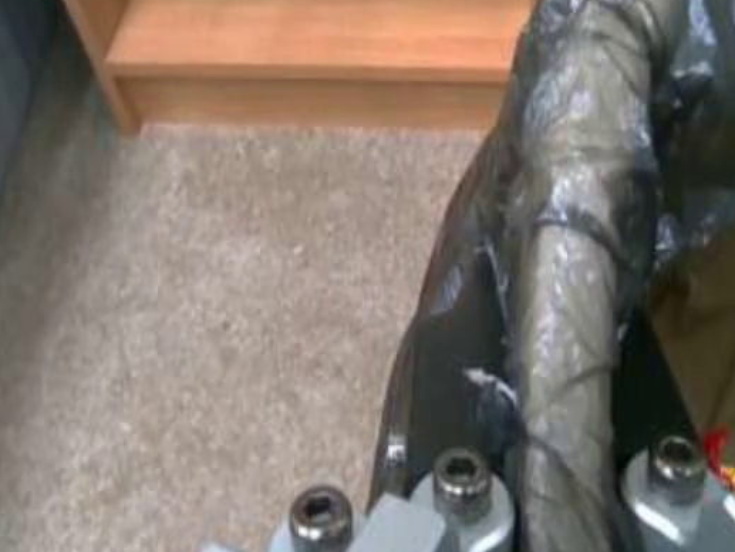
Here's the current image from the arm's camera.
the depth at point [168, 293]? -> 61.3 cm.
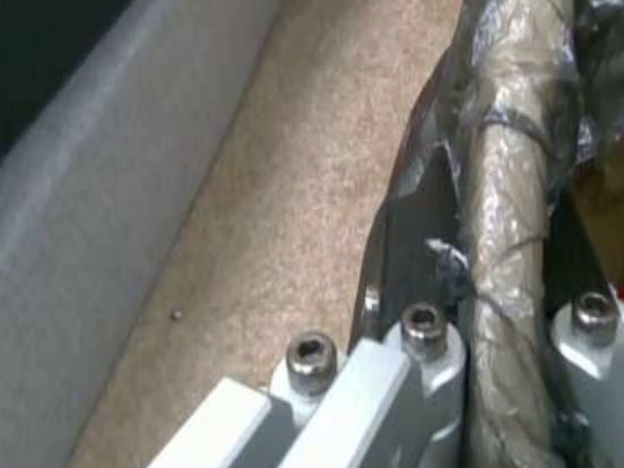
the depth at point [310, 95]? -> 64.7 cm.
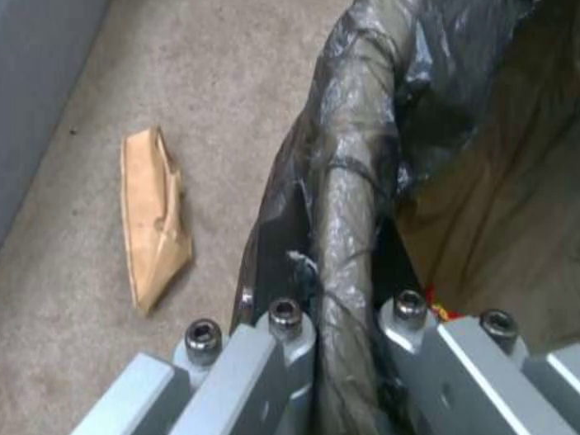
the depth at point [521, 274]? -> 25.2 cm.
